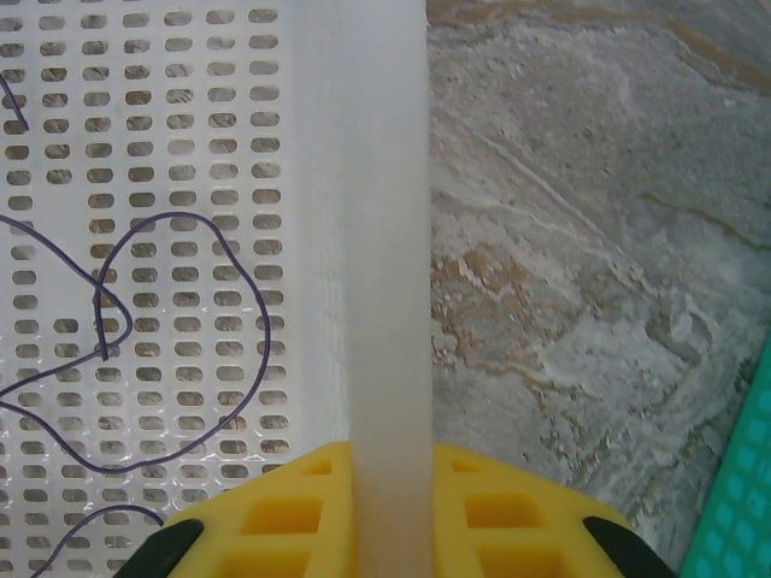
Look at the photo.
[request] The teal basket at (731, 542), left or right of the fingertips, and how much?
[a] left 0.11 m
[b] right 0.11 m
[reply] b
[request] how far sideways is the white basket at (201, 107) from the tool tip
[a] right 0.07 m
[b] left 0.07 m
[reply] b
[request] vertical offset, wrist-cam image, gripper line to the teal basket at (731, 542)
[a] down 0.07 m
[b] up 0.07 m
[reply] a
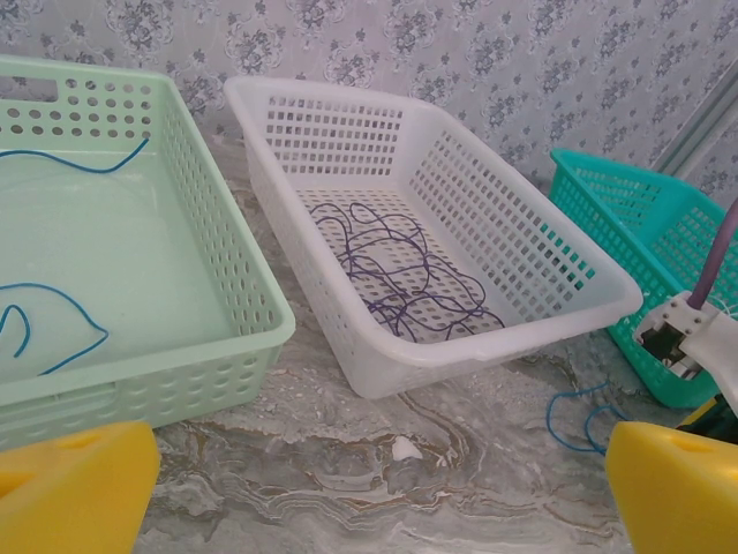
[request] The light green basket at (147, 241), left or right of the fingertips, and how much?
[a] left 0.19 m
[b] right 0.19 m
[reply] a
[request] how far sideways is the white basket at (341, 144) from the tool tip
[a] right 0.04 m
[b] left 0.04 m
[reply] b
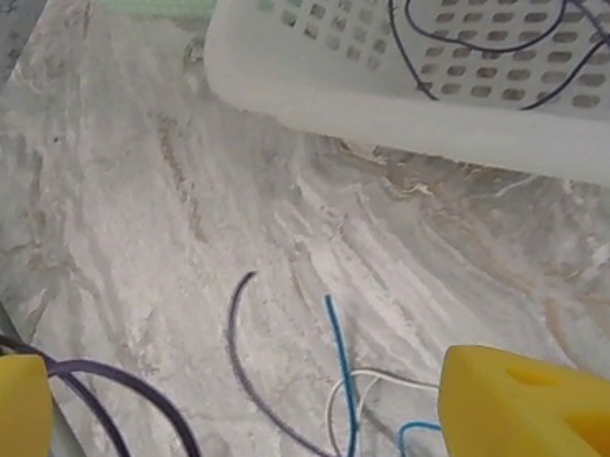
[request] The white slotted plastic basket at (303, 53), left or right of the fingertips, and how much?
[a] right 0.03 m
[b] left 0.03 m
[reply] a
